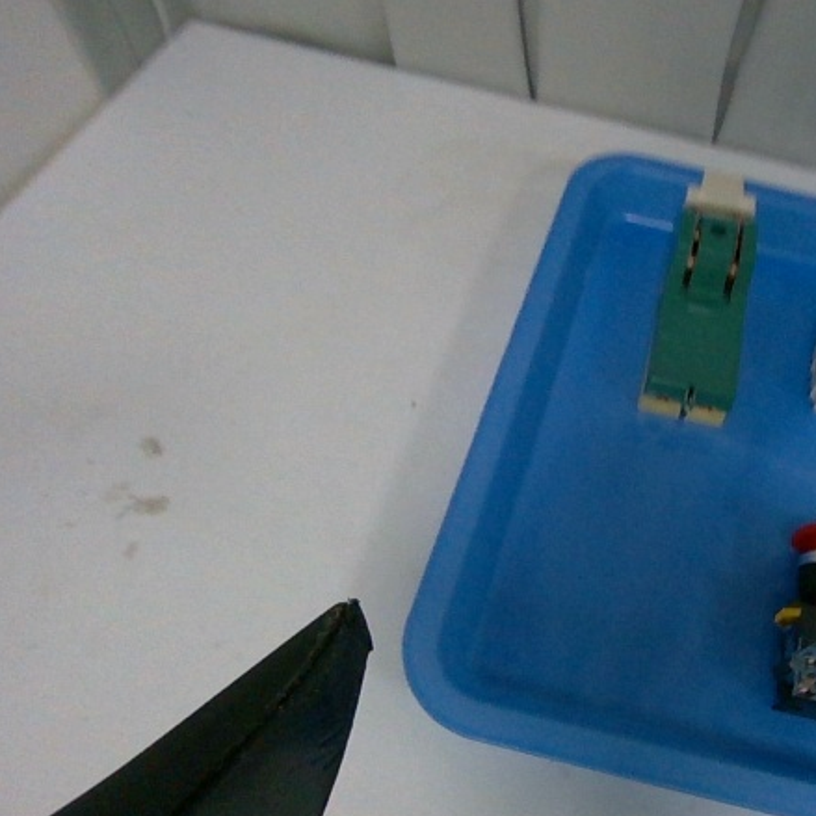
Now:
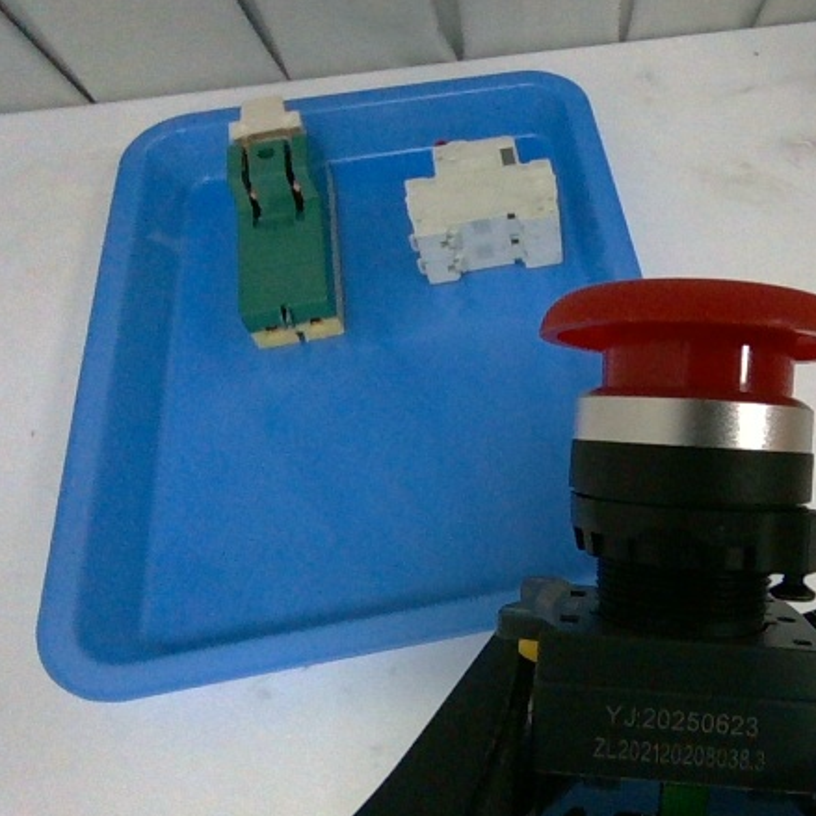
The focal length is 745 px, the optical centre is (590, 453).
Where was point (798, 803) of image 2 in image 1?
on the gripper
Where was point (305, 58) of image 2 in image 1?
[744, 131]
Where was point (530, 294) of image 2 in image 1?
out of view
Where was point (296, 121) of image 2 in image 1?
[751, 208]
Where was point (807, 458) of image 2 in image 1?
moved
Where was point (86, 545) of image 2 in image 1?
[467, 557]
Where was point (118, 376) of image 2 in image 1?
[524, 393]
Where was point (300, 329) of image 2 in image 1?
[686, 409]
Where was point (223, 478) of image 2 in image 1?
[576, 526]
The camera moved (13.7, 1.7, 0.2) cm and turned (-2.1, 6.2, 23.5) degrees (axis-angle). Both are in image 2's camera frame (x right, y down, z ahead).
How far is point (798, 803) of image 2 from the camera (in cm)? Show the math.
Same point in image 1: it moves with the camera, so can't triangulate
Estimated depth ≈ 7.8 cm
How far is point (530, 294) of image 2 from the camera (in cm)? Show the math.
Same point in image 1: out of view, so can't triangulate
Estimated depth ≈ 38.7 cm
